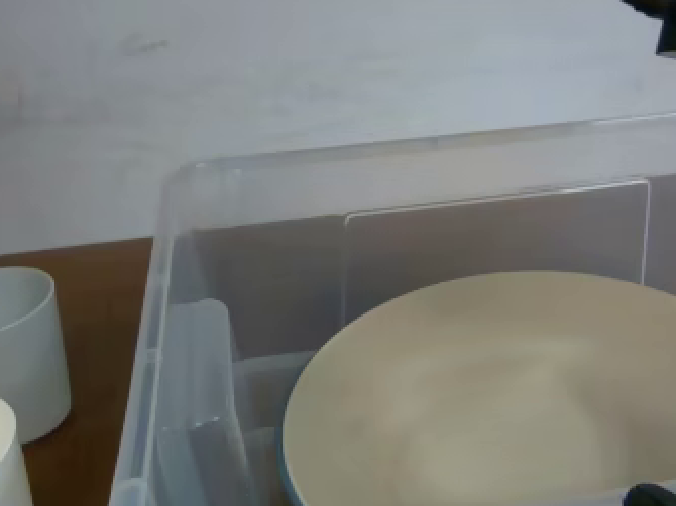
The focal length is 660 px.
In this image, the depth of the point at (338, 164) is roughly 37 centimetres.
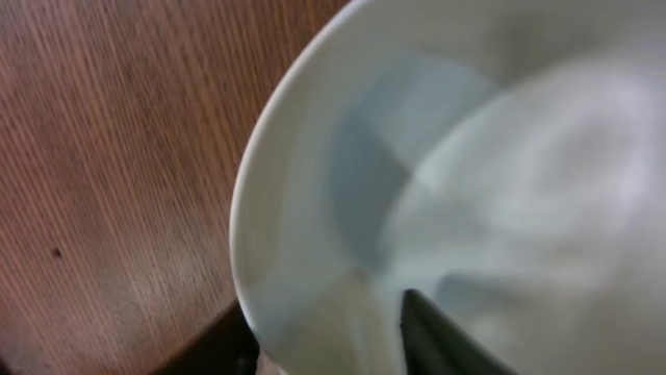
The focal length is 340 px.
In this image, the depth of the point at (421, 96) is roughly 9 centimetres.
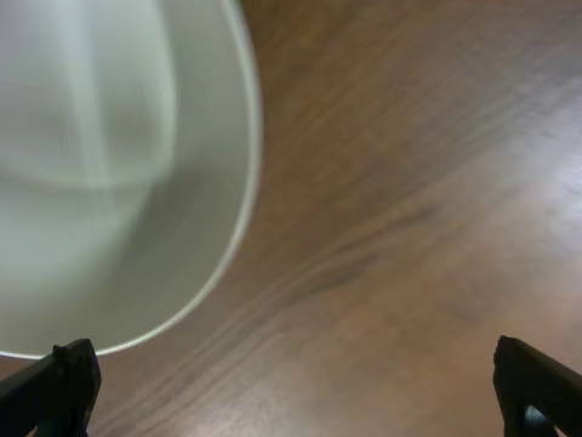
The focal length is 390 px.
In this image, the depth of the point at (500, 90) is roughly 16 centimetres.
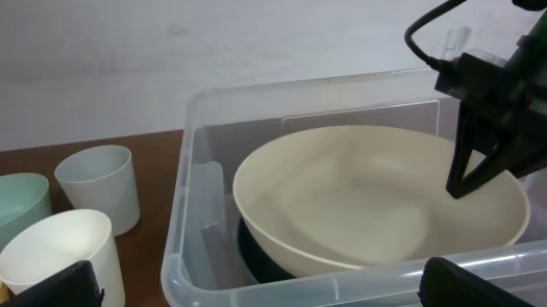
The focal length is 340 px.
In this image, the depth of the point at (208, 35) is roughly 56 centimetres.
